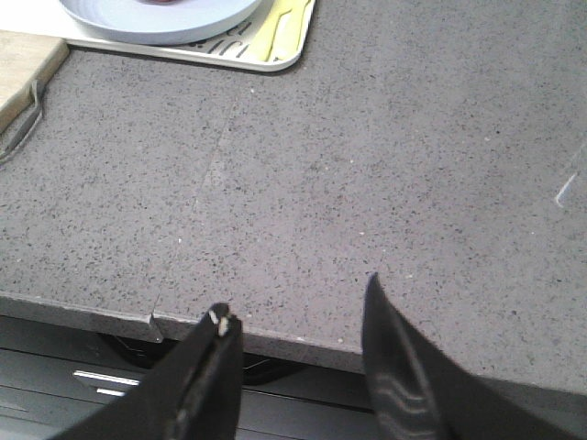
forward end effector travel left to the wooden cutting board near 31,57: 13.4 in
lateral correction for the wooden cutting board: left: 9.6 in
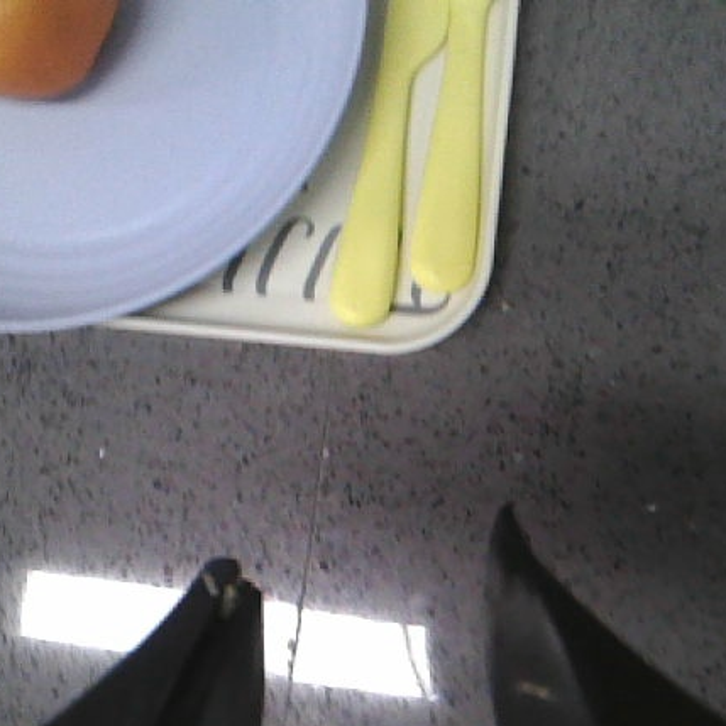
forward end effector travel left to the tray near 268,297: 7.1 in
lateral correction for the tray: left: 1.3 in
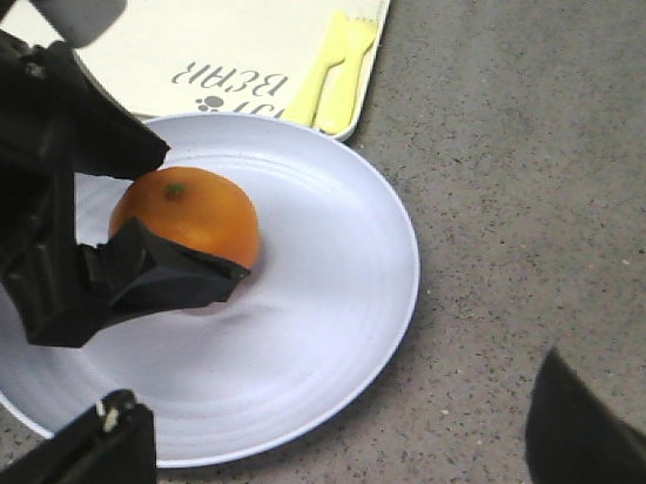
forward end effector travel left to the orange: 6.6 in
lateral correction for the plate near 236,376: left: 1.9 in
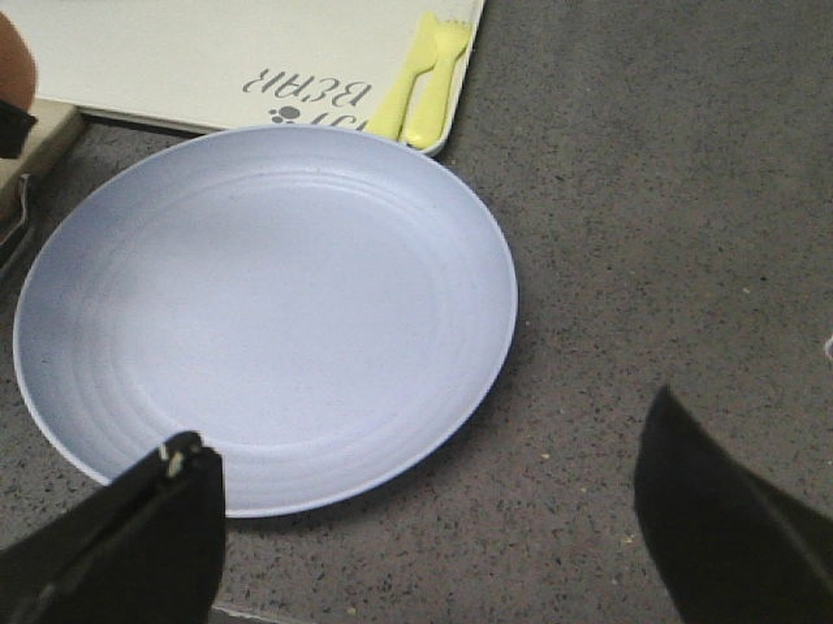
forward end effector travel left to the plate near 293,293: 8.4 in
lateral correction for the plate: left: 2.6 in
